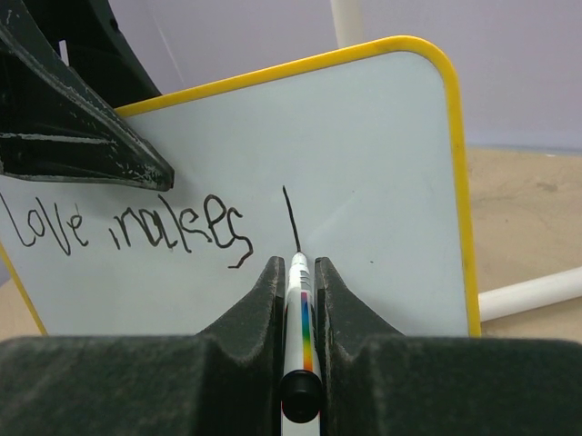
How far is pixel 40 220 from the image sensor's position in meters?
0.278

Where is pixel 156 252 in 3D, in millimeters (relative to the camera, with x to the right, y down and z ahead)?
(-85, 22, 253)

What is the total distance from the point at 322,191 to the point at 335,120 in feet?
0.119

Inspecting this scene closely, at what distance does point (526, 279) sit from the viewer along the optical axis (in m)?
0.379

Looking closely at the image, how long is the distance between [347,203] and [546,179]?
15.70 inches

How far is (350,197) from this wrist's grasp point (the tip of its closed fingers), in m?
0.068

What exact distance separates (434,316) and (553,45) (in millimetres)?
441

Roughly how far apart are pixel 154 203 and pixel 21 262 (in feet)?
0.455

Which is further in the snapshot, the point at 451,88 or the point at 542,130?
the point at 542,130

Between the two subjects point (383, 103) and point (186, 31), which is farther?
point (186, 31)

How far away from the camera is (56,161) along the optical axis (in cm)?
20.1

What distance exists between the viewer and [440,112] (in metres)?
0.170

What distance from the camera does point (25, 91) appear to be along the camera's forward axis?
0.595 ft

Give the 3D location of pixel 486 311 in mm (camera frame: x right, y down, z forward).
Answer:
(174, 83, 343)

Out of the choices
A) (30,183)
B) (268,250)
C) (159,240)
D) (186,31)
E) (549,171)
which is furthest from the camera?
(186,31)

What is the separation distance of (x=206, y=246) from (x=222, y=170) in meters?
0.050

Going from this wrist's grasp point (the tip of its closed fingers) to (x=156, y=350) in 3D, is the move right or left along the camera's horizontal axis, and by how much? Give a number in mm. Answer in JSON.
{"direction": "left", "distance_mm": 16}

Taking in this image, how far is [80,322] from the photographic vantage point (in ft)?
0.994

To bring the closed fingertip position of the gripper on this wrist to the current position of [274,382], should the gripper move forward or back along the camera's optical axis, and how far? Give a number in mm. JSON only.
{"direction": "back", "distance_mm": 61}

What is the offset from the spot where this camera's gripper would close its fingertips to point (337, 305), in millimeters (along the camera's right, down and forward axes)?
(8, -6, -50)

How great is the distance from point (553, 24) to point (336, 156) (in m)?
0.433

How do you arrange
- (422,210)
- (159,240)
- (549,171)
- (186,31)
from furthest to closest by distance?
(186,31), (549,171), (159,240), (422,210)

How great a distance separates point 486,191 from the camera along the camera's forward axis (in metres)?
0.487

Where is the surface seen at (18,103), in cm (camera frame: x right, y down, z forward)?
(-12.5, -5.3, 18.4)

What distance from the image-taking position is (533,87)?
50.5 centimetres

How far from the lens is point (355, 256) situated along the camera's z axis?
0.683 feet
